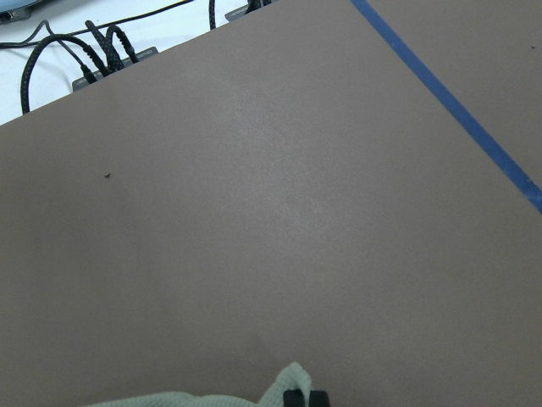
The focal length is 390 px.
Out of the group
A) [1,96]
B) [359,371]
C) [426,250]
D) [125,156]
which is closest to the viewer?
[359,371]

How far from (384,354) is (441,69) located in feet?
0.618

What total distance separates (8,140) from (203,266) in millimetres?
169

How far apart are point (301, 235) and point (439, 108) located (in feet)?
0.404

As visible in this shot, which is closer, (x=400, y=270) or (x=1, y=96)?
(x=400, y=270)

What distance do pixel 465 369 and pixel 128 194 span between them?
209mm

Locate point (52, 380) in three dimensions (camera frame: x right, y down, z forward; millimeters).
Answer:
(-113, 92, 201)

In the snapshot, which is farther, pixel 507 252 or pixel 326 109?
pixel 326 109

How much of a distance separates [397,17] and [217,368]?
0.869 ft

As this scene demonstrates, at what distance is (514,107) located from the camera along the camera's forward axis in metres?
0.247

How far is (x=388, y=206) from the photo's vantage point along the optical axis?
22.7 centimetres

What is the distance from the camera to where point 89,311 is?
214 millimetres

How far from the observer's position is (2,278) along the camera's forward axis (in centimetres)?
22.6

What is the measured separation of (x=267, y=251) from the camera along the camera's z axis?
0.221m

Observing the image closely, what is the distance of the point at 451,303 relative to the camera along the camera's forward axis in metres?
0.202

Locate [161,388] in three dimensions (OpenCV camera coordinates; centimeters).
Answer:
(-5.5, 9.3, 19.5)

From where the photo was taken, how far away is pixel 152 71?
284 millimetres

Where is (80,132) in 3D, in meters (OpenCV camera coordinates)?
(-0.130, -0.047, 0.266)

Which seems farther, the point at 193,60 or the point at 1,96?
the point at 1,96

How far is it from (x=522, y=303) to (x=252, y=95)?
0.200m

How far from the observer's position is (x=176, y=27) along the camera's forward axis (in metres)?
0.434

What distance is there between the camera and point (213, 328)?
8.08 inches

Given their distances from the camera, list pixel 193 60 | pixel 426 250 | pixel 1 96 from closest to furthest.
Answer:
pixel 426 250
pixel 193 60
pixel 1 96
